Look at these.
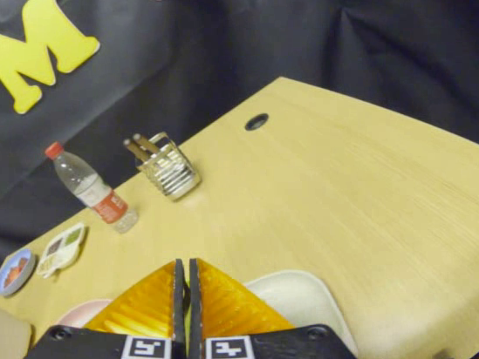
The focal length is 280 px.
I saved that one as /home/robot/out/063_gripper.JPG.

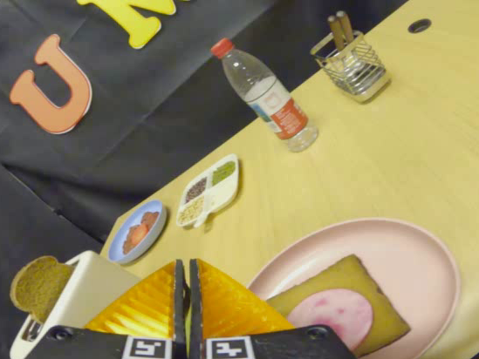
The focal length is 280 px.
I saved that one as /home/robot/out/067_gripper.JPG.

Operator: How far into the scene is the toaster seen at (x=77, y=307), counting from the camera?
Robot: ~0.212 metres.
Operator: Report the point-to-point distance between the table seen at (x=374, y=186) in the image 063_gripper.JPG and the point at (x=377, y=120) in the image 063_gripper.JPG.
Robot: ~0.146 metres.
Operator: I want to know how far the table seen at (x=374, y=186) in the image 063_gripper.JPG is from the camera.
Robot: ~0.306 metres.
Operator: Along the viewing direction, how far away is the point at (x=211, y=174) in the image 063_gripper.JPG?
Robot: ~0.535 metres.
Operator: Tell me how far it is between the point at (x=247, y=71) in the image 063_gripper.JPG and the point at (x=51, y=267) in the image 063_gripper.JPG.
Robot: ~0.827 metres.
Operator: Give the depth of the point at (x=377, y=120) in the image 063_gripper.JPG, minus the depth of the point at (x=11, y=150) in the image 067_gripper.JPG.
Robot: -0.379 metres.
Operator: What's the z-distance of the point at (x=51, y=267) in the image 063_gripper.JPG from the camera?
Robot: ~0.505 metres.
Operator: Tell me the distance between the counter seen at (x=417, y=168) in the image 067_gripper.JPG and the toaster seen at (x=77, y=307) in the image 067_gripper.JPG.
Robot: ~0.392 metres.
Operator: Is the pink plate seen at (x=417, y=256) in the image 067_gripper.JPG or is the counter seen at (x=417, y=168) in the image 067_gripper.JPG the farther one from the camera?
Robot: The counter.
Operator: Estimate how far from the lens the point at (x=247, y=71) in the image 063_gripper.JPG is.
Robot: ~0.805 metres.
